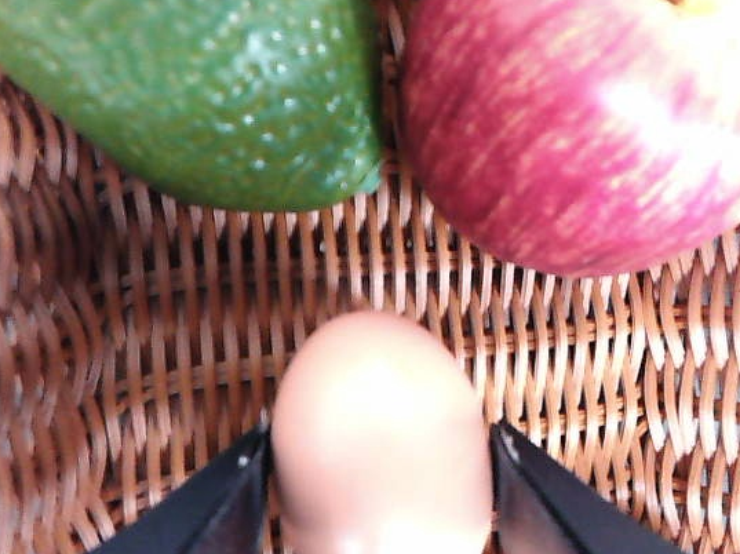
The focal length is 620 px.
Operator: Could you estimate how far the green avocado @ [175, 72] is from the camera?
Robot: 9 cm
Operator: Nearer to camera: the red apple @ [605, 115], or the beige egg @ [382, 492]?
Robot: the red apple
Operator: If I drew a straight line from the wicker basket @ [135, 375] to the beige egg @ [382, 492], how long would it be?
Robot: 6 cm
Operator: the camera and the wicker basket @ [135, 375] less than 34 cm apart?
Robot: yep
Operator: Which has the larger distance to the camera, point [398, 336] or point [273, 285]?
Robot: point [273, 285]
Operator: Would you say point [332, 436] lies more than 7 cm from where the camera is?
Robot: yep
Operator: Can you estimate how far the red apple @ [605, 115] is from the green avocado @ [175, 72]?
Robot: 6 cm
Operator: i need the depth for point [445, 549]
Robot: 11 cm
